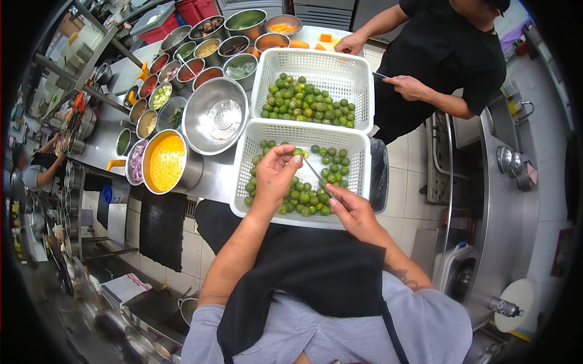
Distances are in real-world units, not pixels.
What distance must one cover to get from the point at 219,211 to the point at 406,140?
5.214ft

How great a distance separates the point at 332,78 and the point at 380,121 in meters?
0.61

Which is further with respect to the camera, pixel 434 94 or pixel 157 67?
pixel 157 67

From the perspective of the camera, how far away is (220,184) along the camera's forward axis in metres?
0.57

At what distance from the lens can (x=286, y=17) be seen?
0.58m

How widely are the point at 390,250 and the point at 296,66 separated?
0.63m

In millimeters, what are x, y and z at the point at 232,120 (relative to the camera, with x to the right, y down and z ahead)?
(-189, -183, 557)

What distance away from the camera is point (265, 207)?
35.0 centimetres

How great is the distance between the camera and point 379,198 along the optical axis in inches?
36.63

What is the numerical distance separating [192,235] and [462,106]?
6.124 ft

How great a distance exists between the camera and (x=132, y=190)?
139.5 cm

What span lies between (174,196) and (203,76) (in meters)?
1.19

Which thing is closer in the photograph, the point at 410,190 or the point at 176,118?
the point at 176,118

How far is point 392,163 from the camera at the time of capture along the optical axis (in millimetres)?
1452

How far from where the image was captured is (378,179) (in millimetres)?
949

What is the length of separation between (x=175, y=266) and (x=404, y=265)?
175.7 centimetres

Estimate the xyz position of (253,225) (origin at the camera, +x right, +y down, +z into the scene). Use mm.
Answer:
(-75, 92, 349)

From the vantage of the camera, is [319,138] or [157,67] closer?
[319,138]

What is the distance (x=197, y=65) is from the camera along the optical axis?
56.8 centimetres

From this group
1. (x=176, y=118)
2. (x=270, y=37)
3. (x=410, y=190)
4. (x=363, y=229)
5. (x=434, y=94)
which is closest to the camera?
(x=363, y=229)

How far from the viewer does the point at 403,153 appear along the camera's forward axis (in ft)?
4.65

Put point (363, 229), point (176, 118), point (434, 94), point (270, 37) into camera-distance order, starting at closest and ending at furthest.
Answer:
point (363, 229), point (434, 94), point (270, 37), point (176, 118)

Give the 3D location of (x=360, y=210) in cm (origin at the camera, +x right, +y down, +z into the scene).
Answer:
(12.8, 6.0, 33.3)
